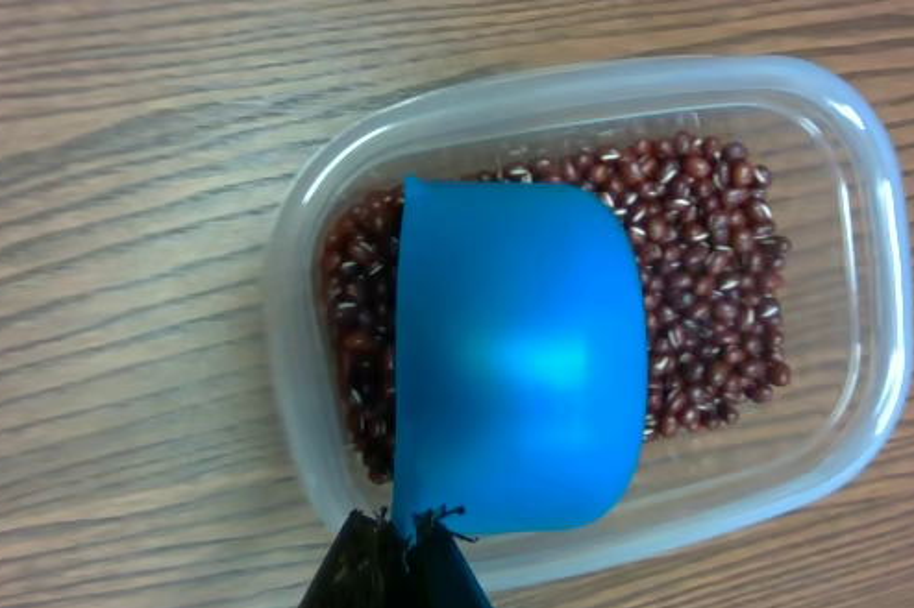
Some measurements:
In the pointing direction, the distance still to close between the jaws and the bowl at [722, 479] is 116 mm.
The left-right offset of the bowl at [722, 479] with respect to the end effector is 120 mm right.
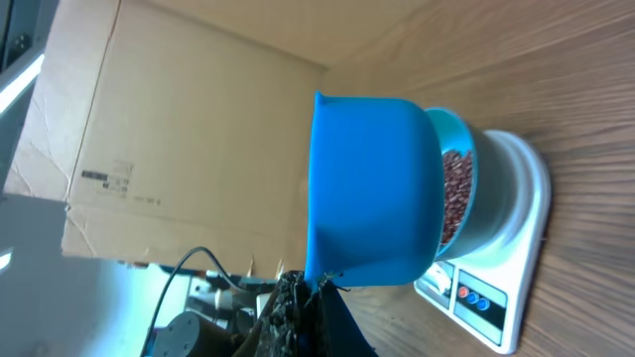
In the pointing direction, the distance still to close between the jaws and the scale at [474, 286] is 196 mm.
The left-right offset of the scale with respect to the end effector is 172 mm right.
